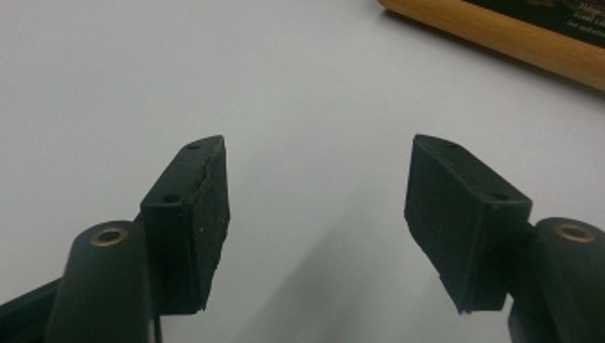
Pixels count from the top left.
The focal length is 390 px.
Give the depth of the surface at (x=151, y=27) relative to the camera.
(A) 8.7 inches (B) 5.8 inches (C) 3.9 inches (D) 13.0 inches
(A) 8.7 inches
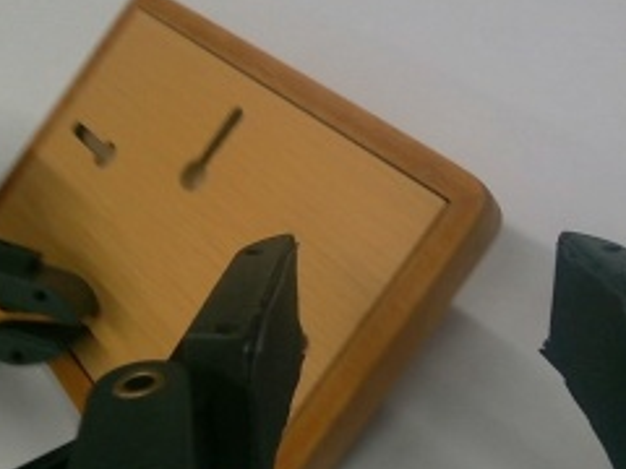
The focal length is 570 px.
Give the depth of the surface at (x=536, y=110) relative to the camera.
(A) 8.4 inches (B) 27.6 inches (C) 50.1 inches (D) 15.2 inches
(A) 8.4 inches
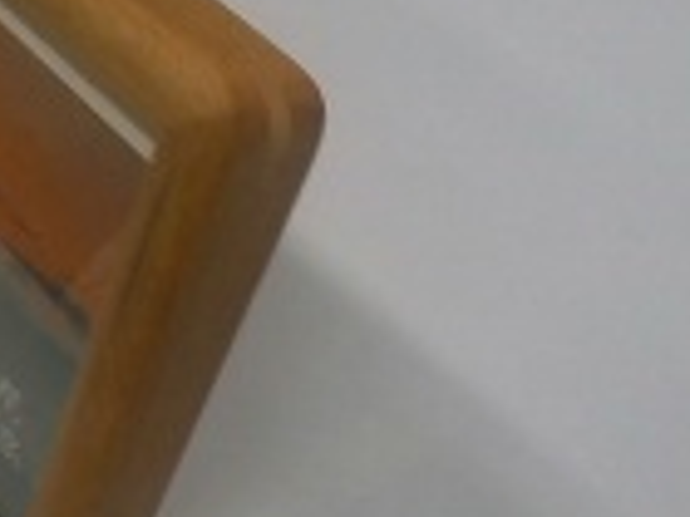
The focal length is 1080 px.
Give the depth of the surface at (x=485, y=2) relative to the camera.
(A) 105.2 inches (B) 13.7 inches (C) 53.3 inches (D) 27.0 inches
(B) 13.7 inches
